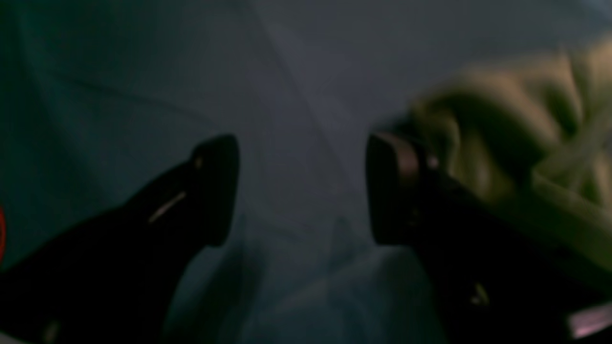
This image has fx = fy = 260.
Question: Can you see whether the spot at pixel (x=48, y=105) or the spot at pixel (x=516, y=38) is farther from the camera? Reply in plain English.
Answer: Of the spot at pixel (x=48, y=105) and the spot at pixel (x=516, y=38), the more distant from the viewpoint is the spot at pixel (x=516, y=38).

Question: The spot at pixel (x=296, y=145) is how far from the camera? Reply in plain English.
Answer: The spot at pixel (x=296, y=145) has a depth from the camera of 16.4 cm.

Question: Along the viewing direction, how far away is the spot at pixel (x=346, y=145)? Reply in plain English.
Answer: The image puts the spot at pixel (x=346, y=145) at a depth of 16.8 cm.

